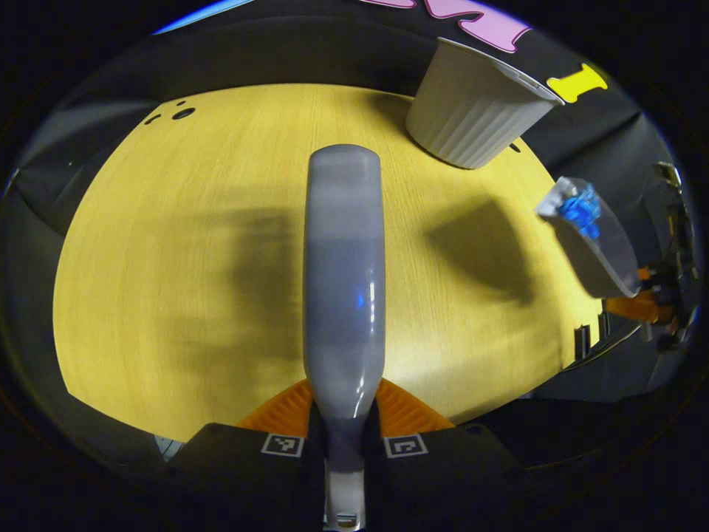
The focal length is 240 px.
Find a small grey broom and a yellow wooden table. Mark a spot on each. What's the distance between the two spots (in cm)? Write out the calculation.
Small grey broom: pixel (344, 281), depth ≈ 10.6 cm
Yellow wooden table: pixel (185, 281), depth ≈ 19.9 cm
Difference in the image plane ≈ 16.1 cm
Depth difference = 19.9 - 10.6 = 9.3 cm
Straight-line distance = √(difference in the image plane² + depth difference²) = √(16.1² + 9.3²) = 18.6 cm
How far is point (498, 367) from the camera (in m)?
0.221
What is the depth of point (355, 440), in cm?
9.0
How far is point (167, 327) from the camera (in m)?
0.183
